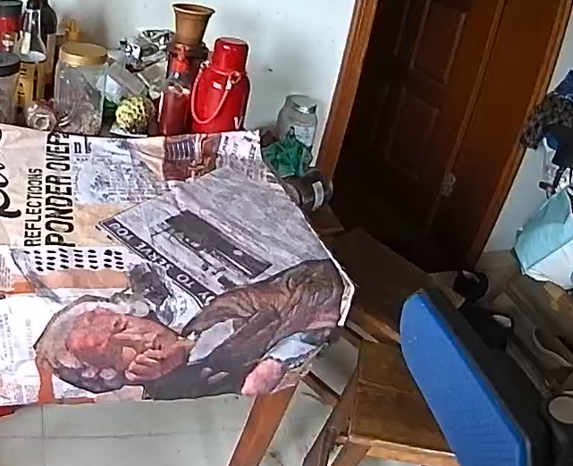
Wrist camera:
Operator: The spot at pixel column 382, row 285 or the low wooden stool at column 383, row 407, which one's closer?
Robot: The low wooden stool at column 383, row 407
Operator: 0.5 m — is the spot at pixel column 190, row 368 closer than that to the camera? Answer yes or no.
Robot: No
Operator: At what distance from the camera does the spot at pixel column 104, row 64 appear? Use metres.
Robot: 0.922 m
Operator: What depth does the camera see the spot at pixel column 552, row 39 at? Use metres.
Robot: 1.681 m
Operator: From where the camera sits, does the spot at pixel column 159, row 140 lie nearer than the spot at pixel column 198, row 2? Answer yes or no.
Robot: Yes
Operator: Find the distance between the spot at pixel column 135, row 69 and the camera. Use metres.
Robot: 1.160 m
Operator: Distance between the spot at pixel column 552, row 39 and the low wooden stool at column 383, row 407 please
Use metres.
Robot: 1.413 m
